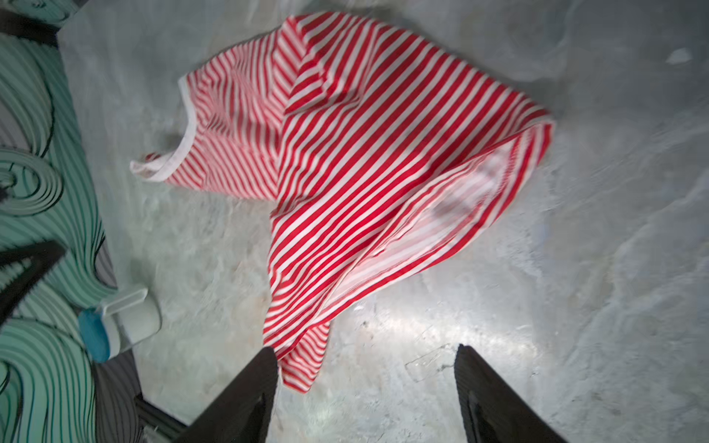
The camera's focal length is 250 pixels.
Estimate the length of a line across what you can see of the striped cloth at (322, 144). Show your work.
True size ≈ 29.3 cm
Edge pixels: (233, 47), (432, 265)
Size in the image = √((432 - 233)² + (265 - 47)²) = 295 px
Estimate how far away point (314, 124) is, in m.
0.19
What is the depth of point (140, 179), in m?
0.41
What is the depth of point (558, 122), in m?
0.16
